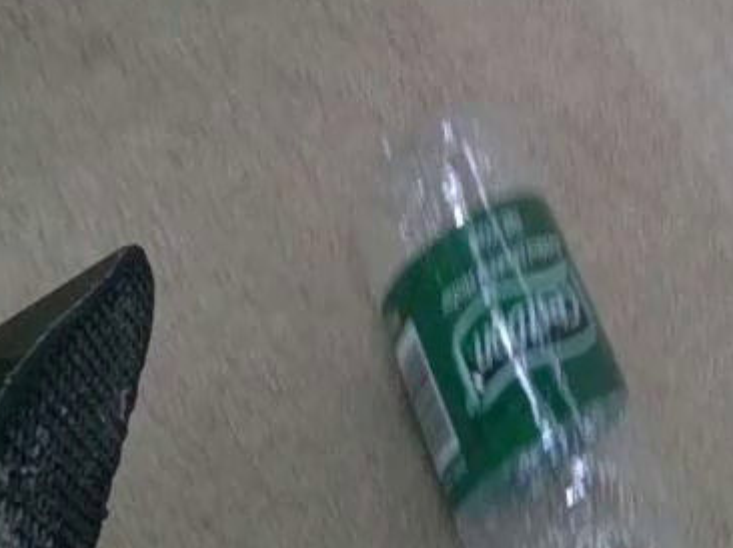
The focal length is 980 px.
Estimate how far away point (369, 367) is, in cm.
28.8
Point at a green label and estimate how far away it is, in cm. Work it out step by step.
Position in the image: (505, 359)
Edges: (406, 385), (591, 303)
Apparent span = sqrt((591 - 406)**2 + (385 - 303)**2) = 202 px
Real span ~ 5.5 cm
Distance from the camera = focal length * real span / apparent span = 980 * 5.5 / 202 = 26.7 cm
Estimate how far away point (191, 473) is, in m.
0.254
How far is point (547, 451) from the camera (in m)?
0.259
